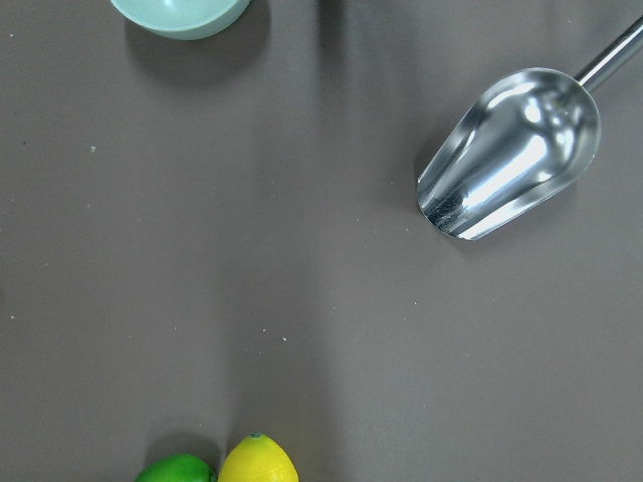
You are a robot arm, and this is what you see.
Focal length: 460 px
Tell me the distance between the camera and point column 67, row 453. Measure in centimeters. Digits only.
42.2
Tell me the distance between the camera and point column 97, row 273. Measure in centimeters. Digits only.
42.5
Tell me the distance between the camera and point column 368, row 279. Measure in centimeters. Digits only.
40.6
Tell me the distance between the camera and point column 85, row 420. Measure in centimeters. Digits only.
42.2
Tell me the distance between the camera and point column 242, row 198. Measure in centimeters. Digits only.
41.7
Tell me the distance between the camera and point column 54, row 227. Measure in centimeters. Digits only.
43.0
need distance point column 85, row 420 to point column 368, row 279
Measure in centimeters. Digits only.
28.6
I'd like to know the distance between point column 242, row 198 and point column 97, row 273. Measure in centimeters. Digits only.
15.1
